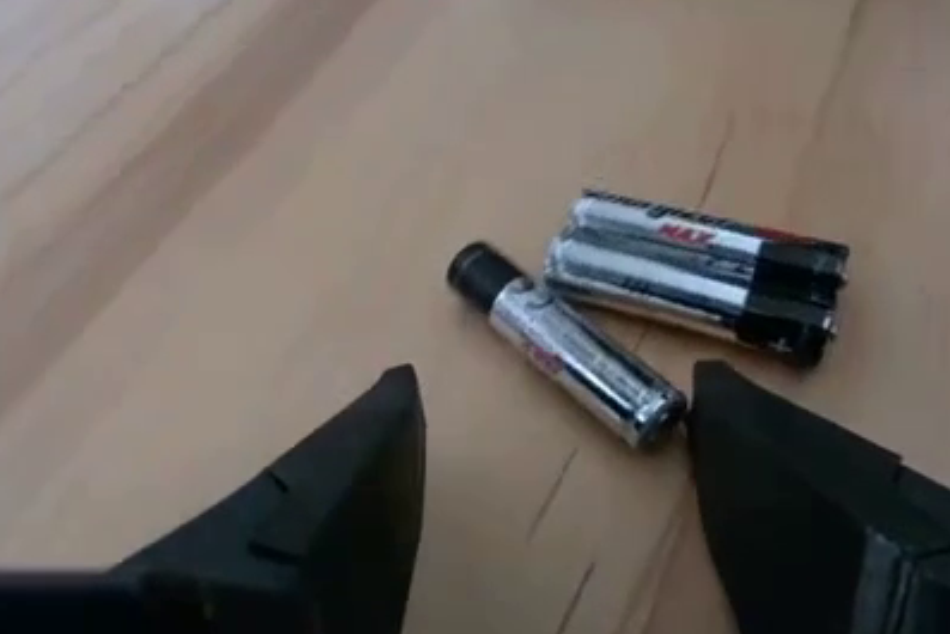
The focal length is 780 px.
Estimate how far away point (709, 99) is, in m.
0.138
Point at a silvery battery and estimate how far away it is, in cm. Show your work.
Pixel: (798, 264)
Opposite edges: (569, 216), (845, 276)
Apparent size = sqrt((845 - 569)^2 + (276 - 216)^2) = 282 px
True size: about 3.9 cm
Depth = focal length * true size / apparent size = 780 * 3.9 / 282 = 10.8 cm
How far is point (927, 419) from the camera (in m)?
0.095
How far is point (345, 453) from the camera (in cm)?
7.9
